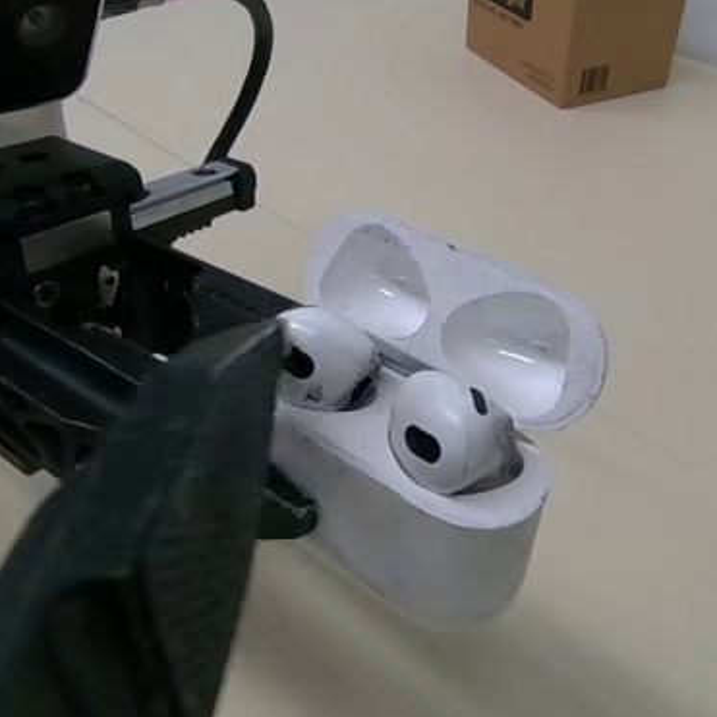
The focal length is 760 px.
**Where would the earbud be in the camera's coordinate system (x right, y down, z forward)? Give x, y, z in centimeters.**
(0.1, 2.2, 9.8)

